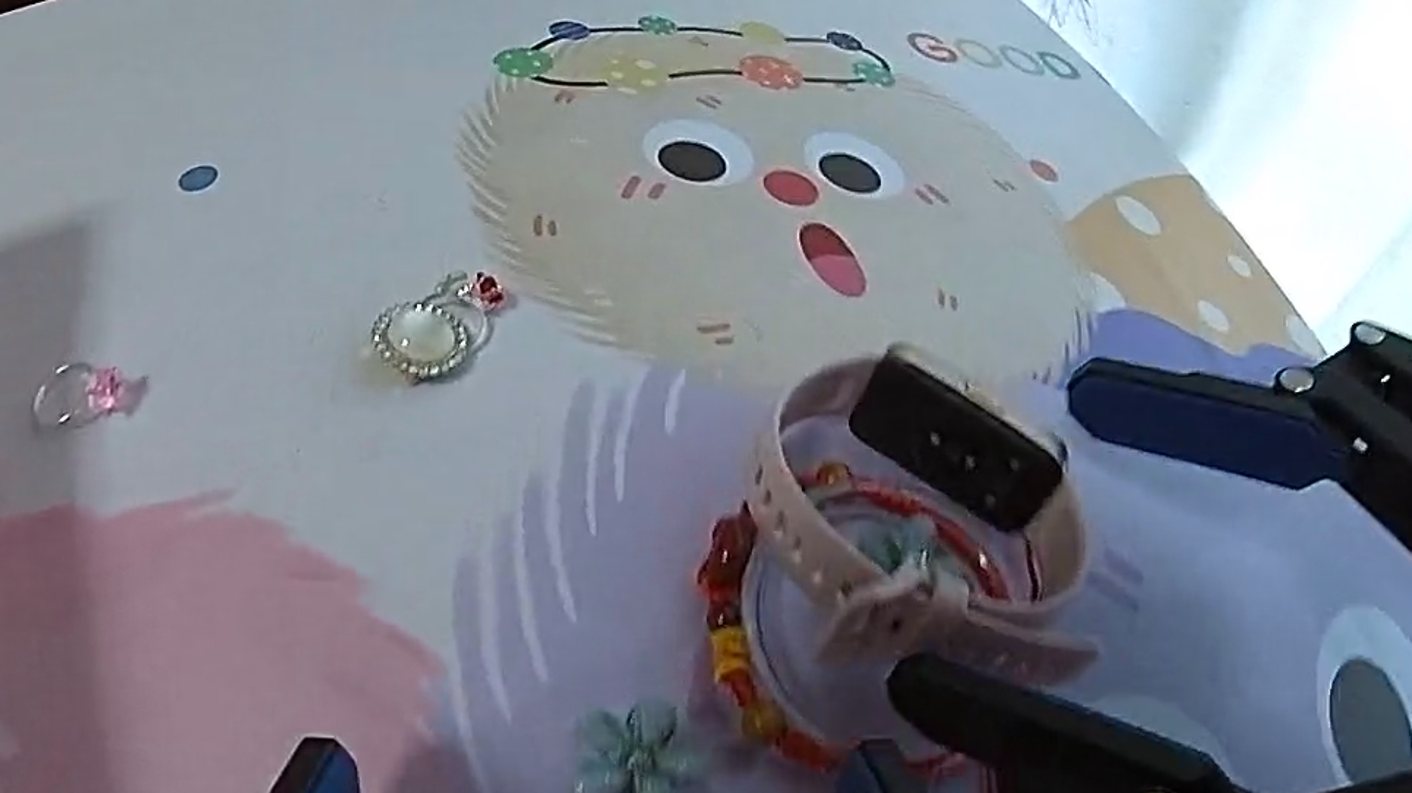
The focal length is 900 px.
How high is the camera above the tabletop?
around 143 millimetres
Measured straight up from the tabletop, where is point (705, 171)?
around 0 millimetres
